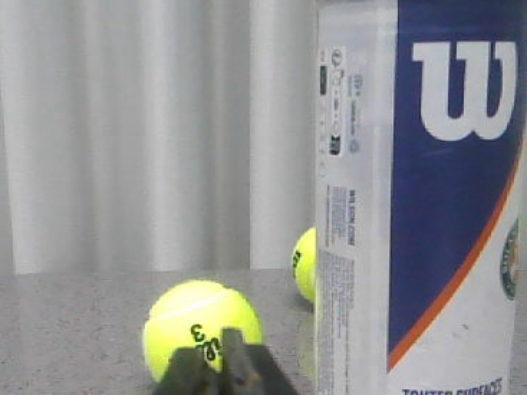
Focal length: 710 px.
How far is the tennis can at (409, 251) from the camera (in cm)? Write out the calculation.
Actual size ≈ 7.1 cm
Endpoints: (315, 245), (518, 258)
Apparent size = √((518 − 315)² + (258 − 245)²) = 203 px
Depth = focal length × actual size ÷ apparent size = 710 × 7.1 ÷ 203 = 24.8 cm
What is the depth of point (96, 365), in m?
0.449
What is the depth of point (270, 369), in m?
0.100
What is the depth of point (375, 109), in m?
0.234
